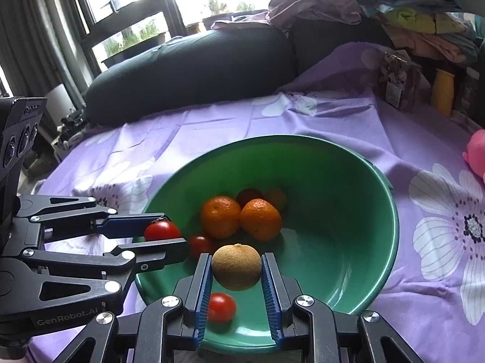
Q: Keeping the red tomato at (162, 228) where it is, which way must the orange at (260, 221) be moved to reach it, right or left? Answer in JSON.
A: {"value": "left"}
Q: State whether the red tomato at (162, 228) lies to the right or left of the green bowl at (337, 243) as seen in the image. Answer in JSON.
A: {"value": "left"}
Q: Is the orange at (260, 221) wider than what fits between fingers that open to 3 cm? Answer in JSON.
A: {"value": true}
